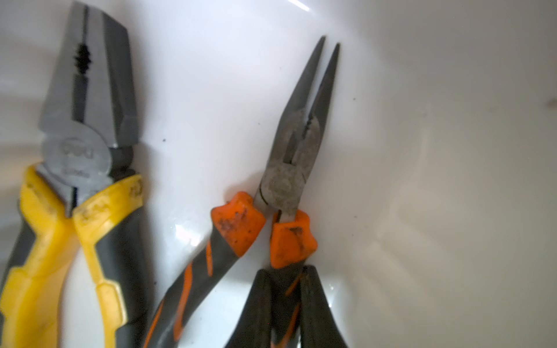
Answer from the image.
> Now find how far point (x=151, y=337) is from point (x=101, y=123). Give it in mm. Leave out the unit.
79
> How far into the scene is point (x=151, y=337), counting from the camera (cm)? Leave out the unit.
7.8
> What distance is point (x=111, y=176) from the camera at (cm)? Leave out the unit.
6.8
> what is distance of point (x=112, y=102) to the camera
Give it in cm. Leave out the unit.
6.4
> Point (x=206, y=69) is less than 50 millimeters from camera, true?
nope
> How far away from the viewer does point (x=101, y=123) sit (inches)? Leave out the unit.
2.5
